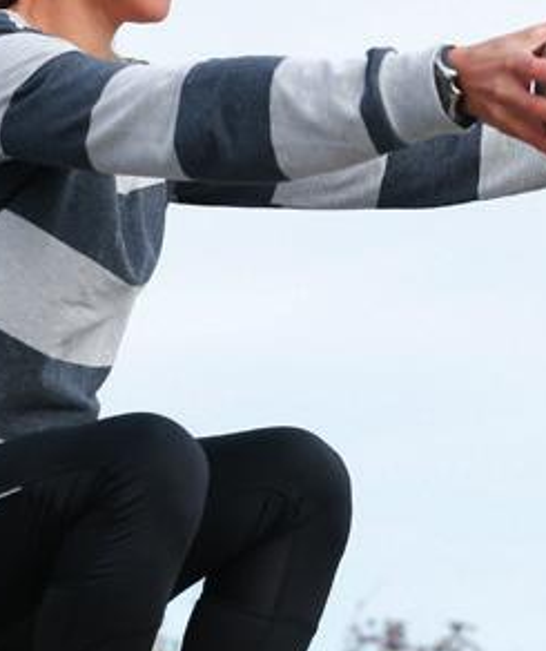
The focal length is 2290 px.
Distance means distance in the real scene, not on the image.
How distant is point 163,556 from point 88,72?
75 cm

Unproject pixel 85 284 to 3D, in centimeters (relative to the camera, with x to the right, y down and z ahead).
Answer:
(-31, -7, 383)

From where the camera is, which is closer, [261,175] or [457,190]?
[261,175]

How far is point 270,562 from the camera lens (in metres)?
3.87

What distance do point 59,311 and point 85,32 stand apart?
0.55 m

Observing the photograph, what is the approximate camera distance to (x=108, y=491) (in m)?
3.52

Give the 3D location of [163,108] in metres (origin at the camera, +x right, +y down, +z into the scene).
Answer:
(-0.16, -0.31, 3.32)

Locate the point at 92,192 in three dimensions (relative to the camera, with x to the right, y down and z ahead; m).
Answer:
(-0.30, -0.22, 3.86)

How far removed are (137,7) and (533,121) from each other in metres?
1.10

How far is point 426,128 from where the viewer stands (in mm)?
3119

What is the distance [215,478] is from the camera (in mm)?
3870

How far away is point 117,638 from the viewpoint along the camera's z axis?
3.52m

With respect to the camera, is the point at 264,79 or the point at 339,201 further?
the point at 339,201

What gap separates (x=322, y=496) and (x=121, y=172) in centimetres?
76

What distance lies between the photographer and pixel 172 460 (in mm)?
3538

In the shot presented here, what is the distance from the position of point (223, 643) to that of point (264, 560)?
156mm

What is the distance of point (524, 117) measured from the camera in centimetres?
313

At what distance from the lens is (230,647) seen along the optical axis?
12.7 ft

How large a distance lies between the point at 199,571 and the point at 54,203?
0.67 m

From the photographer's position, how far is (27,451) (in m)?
3.58

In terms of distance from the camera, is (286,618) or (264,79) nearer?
(264,79)
